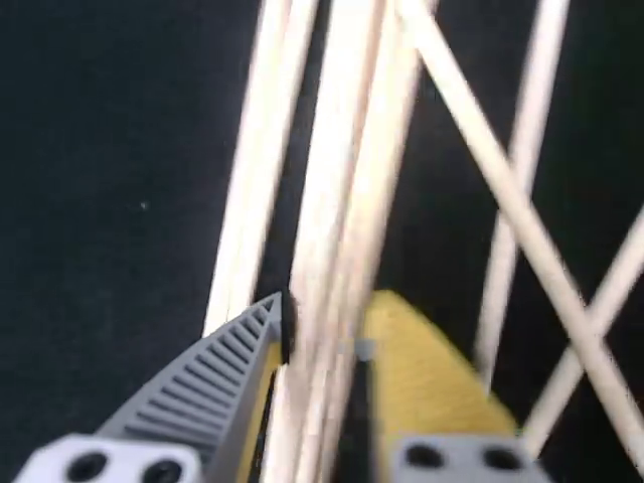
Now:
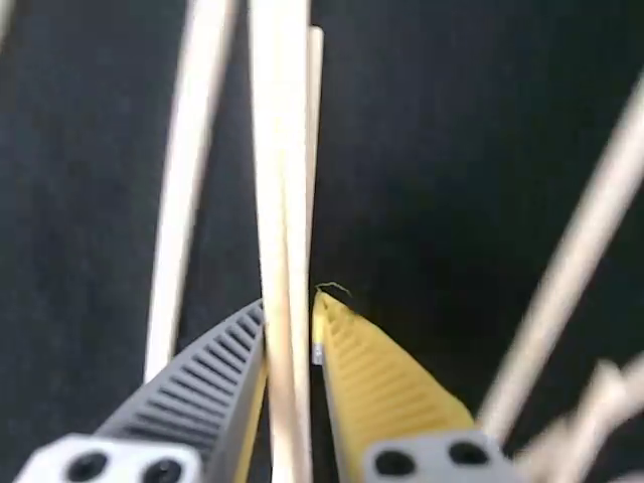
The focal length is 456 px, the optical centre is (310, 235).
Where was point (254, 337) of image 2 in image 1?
moved
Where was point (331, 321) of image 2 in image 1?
moved
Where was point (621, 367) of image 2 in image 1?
out of view
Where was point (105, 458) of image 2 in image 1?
on the gripper
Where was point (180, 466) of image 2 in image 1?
on the gripper
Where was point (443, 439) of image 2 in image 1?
on the gripper
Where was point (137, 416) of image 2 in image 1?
on the gripper
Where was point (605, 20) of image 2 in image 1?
out of view
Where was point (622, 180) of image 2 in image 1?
out of view
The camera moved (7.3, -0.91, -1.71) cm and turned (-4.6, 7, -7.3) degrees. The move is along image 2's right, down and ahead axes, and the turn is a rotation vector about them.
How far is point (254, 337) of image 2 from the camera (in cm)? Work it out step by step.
Same point in image 1: it moved, so can't triangulate
Depth by eye ≈ 11.4 cm
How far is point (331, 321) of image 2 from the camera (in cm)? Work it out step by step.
Same point in image 1: it moved, so can't triangulate
Depth by eye ≈ 11.7 cm
